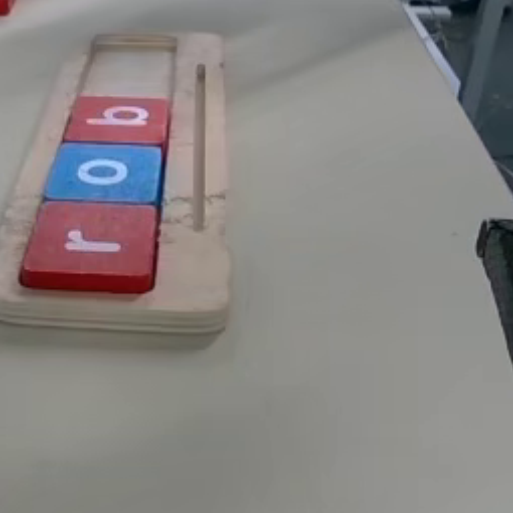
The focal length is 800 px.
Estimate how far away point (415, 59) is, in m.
0.31
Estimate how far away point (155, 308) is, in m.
0.17
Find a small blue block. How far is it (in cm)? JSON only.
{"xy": [91, 174], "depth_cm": 21.0}
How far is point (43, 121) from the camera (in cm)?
24.7
